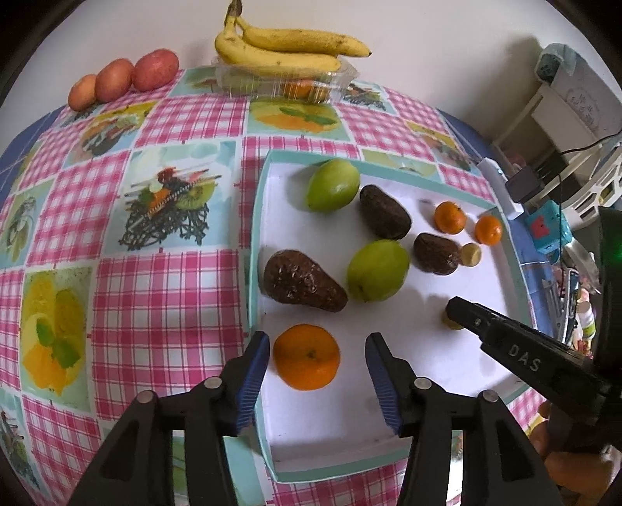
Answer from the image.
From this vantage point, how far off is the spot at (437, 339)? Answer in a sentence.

The range from the camera to the spot at (437, 339) is 178 mm.

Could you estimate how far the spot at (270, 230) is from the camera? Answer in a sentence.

Judging by eye, the spot at (270, 230) is 176 mm from the camera.

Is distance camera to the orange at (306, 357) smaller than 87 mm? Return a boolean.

False

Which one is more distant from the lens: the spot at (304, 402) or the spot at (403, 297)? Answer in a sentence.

Of the spot at (304, 402) and the spot at (403, 297), the one farther from the camera is the spot at (403, 297).

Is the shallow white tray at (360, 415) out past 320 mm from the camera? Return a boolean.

False

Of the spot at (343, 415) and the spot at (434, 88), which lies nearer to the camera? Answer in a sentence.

Comparing how far the spot at (343, 415) and the spot at (434, 88) are from the camera, the nearer is the spot at (343, 415).

